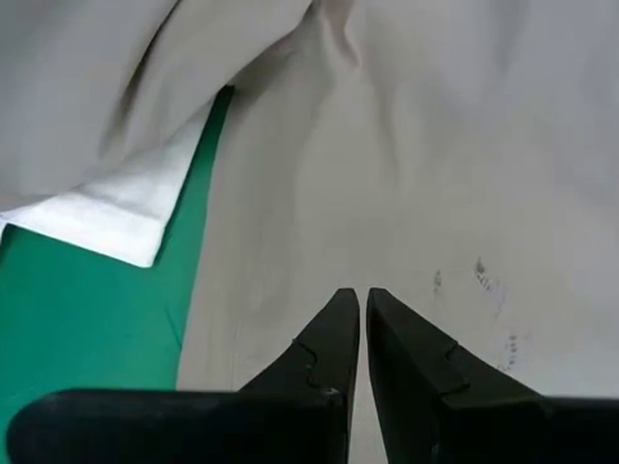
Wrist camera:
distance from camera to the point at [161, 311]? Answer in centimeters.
21.8
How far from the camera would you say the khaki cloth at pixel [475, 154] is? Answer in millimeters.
235
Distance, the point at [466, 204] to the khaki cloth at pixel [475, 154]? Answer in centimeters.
2.9
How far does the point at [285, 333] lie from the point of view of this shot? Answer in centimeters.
22.2
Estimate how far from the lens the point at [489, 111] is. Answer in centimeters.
23.7
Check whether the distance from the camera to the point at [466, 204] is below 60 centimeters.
Yep.
